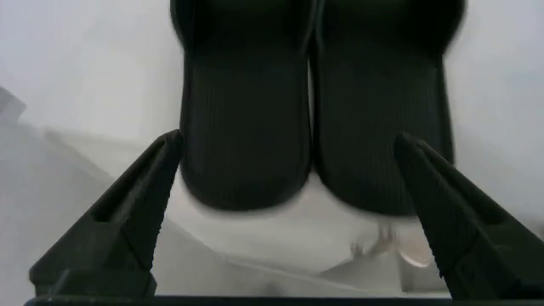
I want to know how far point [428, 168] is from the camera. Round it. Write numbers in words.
Ten centimetres

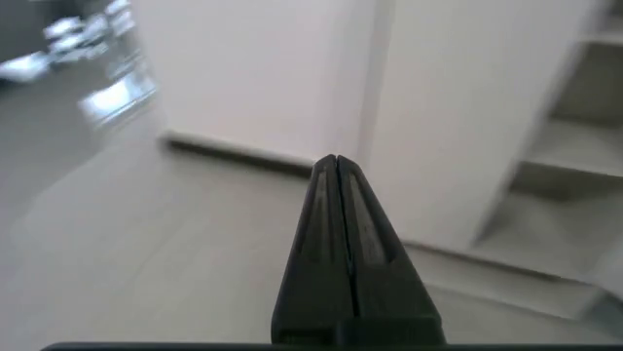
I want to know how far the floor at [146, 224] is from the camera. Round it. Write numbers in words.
Fifty-seven centimetres

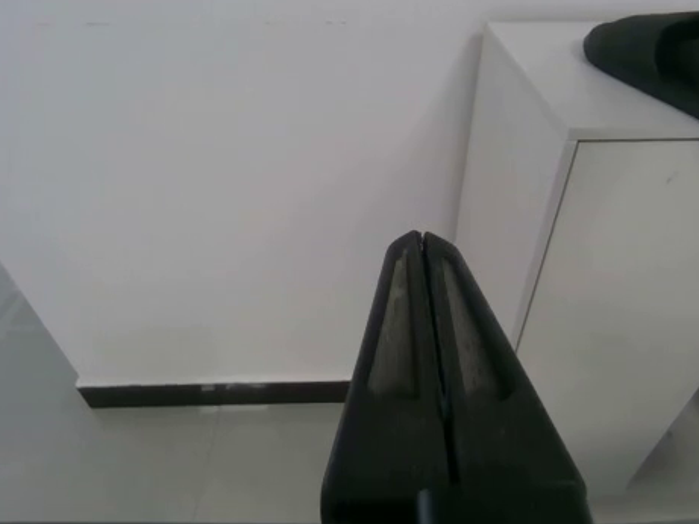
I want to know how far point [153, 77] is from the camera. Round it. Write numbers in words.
Forty centimetres

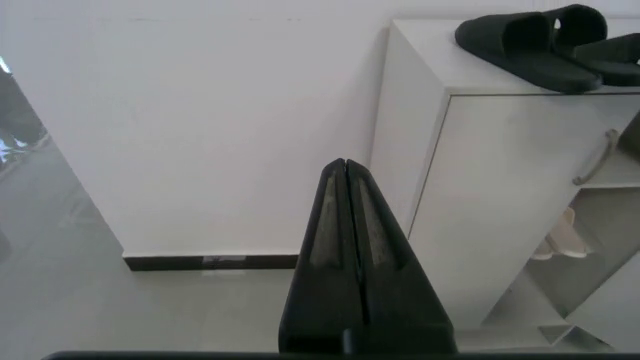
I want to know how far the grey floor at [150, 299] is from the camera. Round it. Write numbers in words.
Sixty-one centimetres

